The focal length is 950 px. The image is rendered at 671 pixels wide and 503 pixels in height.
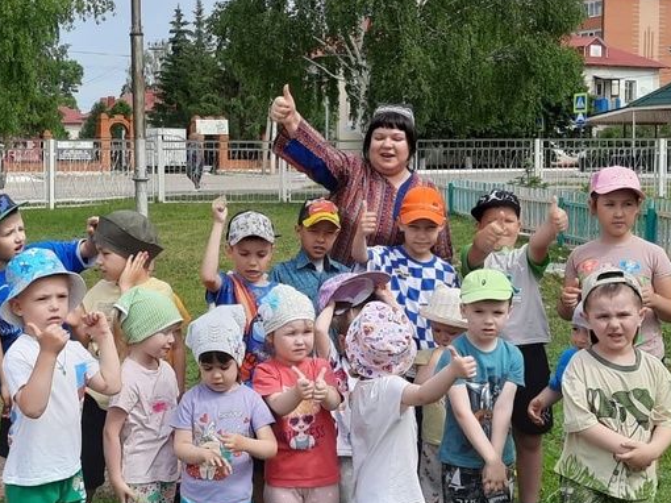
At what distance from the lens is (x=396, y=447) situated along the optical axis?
11.4 feet

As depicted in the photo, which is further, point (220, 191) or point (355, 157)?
point (220, 191)

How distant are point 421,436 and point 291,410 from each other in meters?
0.84

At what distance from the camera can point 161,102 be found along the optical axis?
215ft

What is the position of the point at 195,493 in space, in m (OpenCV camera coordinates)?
(-0.51, 0.89, 3.46)

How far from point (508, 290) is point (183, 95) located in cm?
6164

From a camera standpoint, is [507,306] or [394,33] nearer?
[507,306]

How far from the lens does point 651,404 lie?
11.3 ft

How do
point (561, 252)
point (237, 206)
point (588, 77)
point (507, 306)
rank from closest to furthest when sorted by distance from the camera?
point (507, 306), point (561, 252), point (237, 206), point (588, 77)

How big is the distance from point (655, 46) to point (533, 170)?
57.9m

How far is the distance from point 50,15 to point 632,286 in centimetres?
1674

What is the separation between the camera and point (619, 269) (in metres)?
3.60

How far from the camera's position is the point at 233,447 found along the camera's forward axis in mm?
3360

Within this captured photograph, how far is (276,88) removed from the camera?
2597 centimetres

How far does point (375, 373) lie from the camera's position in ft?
11.4

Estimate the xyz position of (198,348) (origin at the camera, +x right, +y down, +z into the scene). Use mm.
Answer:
(-500, 352, 3425)

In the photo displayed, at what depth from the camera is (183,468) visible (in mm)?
3522

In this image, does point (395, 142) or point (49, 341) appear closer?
point (49, 341)

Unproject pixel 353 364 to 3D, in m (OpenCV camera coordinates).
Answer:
(0.06, 0.42, 3.52)

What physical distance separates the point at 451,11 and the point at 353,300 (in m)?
22.5

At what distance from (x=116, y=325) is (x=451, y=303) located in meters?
1.36

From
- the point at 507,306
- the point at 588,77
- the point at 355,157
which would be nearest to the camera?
the point at 507,306

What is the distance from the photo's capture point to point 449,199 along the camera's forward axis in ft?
68.6
